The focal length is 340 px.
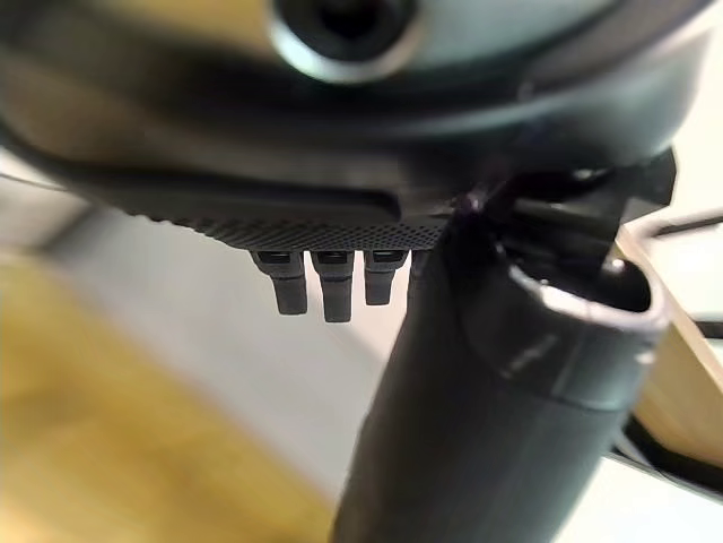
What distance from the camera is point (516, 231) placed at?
58 millimetres

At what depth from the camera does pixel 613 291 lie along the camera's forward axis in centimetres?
6.0

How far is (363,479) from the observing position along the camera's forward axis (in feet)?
0.26

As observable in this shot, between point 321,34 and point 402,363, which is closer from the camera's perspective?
point 321,34

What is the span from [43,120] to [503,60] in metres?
0.07

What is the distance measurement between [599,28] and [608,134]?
1.4cm

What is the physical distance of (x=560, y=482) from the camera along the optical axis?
0.210ft

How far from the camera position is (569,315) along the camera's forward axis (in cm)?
5.1

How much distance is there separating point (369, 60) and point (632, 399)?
6.8cm

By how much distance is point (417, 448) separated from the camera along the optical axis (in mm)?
67

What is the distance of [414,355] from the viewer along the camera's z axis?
67 millimetres

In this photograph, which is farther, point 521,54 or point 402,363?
point 402,363

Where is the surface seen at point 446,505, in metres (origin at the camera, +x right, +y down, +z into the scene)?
(0.014, 0.044, 0.068)

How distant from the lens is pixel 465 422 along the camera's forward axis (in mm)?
61

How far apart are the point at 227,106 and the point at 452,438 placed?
6.5 cm

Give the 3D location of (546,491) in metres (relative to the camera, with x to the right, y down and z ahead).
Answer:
(0.032, 0.039, 0.065)

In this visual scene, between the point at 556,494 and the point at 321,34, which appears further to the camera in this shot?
the point at 556,494

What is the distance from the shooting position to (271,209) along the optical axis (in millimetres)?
63

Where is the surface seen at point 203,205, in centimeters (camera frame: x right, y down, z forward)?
(-3.2, -1.5, 6.3)
